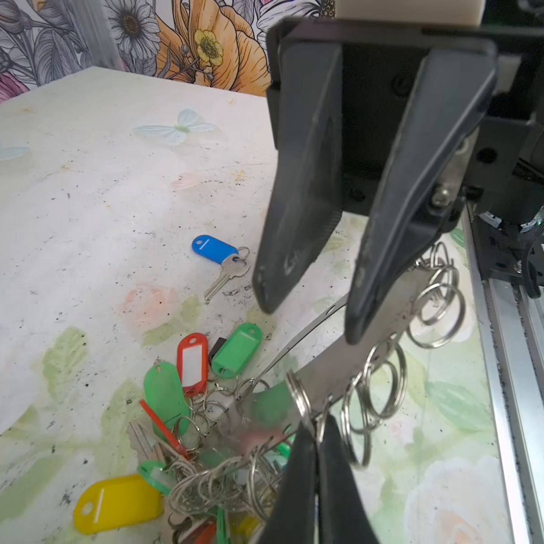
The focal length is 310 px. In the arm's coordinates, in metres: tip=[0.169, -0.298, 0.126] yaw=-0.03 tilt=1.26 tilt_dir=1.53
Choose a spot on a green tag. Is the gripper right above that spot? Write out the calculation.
Green tag: at (236, 348)
Spot straight below the gripper: (305, 510)
Error right in the image: about -0.053 m
Error up in the image: about 0.088 m
Image right, in the arm's axes = (cos(yaw), sin(yaw)) = (cos(-0.03), sin(-0.03)) = (1.000, -0.030)
Image up, in the arm's axes = (-sin(yaw), cos(yaw)) = (0.030, 1.000)
Move = error right * image right + error up * image up = -0.053 * (1.000, -0.030) + 0.088 * (0.030, 1.000) = (-0.050, 0.090) m
New position = tip + move = (0.169, -0.298) + (-0.050, 0.090) = (0.119, -0.208) m
Distance to move = sqrt((-0.050)^2 + 0.090^2) = 0.103 m
Lined up (within 0.02 m)? 0.103 >= 0.02, so no
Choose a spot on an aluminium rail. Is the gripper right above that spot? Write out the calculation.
Aluminium rail: at (520, 376)
Spot straight below the gripper: (305, 510)
Error right in the image: about 0.171 m
Error up in the image: about 0.081 m
Image right, in the arm's axes = (cos(yaw), sin(yaw)) = (cos(-0.03), sin(-0.03)) = (1.000, -0.030)
Image up, in the arm's axes = (-sin(yaw), cos(yaw)) = (0.030, 1.000)
Move = error right * image right + error up * image up = 0.171 * (1.000, -0.030) + 0.081 * (0.030, 1.000) = (0.173, 0.076) m
New position = tip + move = (0.169, -0.298) + (0.173, 0.076) = (0.342, -0.222) m
Distance to move = sqrt(0.173^2 + 0.076^2) = 0.189 m
Lined up (within 0.02 m)? 0.189 >= 0.02, so no
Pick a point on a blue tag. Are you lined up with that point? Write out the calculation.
Blue tag: at (214, 248)
Spot straight below the gripper: (305, 510)
Error right in the image: about -0.094 m
Error up in the image: about 0.193 m
Image right, in the arm's axes = (cos(yaw), sin(yaw)) = (cos(-0.03), sin(-0.03)) = (1.000, -0.030)
Image up, in the arm's axes = (-sin(yaw), cos(yaw)) = (0.030, 1.000)
Move = error right * image right + error up * image up = -0.094 * (1.000, -0.030) + 0.193 * (0.030, 1.000) = (-0.088, 0.196) m
New position = tip + move = (0.169, -0.298) + (-0.088, 0.196) = (0.081, -0.102) m
Distance to move = sqrt((-0.088)^2 + 0.196^2) = 0.215 m
Lined up (within 0.02 m)? 0.215 >= 0.02, so no
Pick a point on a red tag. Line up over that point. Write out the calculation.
Red tag: at (192, 361)
Spot straight below the gripper: (305, 510)
Error right in the image: about -0.082 m
Error up in the image: about 0.080 m
Image right, in the arm's axes = (cos(yaw), sin(yaw)) = (cos(-0.03), sin(-0.03)) = (1.000, -0.030)
Image up, in the arm's axes = (-sin(yaw), cos(yaw)) = (0.030, 1.000)
Move = error right * image right + error up * image up = -0.082 * (1.000, -0.030) + 0.080 * (0.030, 1.000) = (-0.080, 0.082) m
New position = tip + move = (0.169, -0.298) + (-0.080, 0.082) = (0.089, -0.216) m
Distance to move = sqrt((-0.080)^2 + 0.082^2) = 0.115 m
Lined up already (within 0.02 m)? 0.115 >= 0.02, so no
